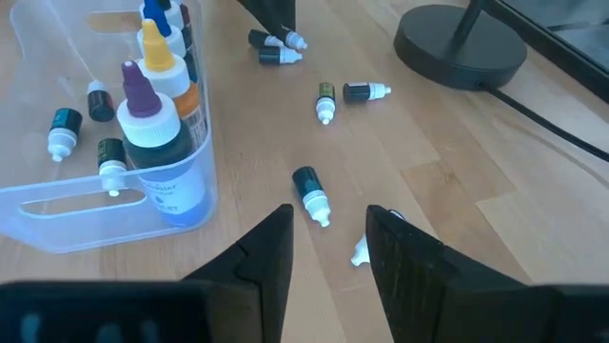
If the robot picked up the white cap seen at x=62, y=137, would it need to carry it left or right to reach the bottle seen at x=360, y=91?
right
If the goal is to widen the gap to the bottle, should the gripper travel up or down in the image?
down
